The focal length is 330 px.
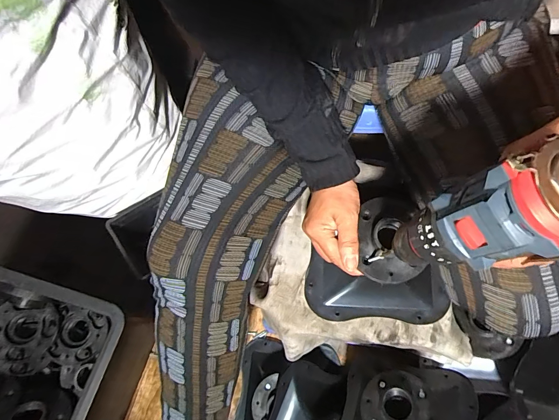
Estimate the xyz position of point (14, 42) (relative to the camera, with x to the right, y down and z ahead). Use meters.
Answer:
(-0.261, -0.165, 0.344)

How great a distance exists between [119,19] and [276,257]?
0.370 meters

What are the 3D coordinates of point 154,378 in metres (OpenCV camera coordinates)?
(-0.233, 0.317, 0.640)

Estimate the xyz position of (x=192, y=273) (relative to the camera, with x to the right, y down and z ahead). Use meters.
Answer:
(-0.095, 0.070, 0.370)

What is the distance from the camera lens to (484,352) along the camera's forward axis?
1.444 ft

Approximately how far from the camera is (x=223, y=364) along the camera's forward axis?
444 mm

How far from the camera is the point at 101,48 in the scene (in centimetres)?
42.1

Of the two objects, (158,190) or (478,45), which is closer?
(478,45)

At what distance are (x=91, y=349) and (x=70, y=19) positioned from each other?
1.551ft

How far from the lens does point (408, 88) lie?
39.3 centimetres

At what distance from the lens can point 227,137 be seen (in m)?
0.371

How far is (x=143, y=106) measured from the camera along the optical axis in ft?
1.671

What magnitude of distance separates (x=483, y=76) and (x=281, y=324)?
0.372 metres

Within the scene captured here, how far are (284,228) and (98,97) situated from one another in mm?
294

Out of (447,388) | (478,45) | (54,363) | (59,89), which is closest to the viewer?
(478,45)

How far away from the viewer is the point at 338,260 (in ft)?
1.197

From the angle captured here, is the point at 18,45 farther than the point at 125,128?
No

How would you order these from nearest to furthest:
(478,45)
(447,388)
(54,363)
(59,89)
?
(478,45) < (59,89) < (447,388) < (54,363)

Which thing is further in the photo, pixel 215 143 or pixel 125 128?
pixel 125 128

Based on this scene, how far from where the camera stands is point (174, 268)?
36.5 cm

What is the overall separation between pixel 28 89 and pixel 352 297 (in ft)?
1.444

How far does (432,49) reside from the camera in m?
0.322

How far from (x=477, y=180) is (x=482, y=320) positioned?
0.814ft
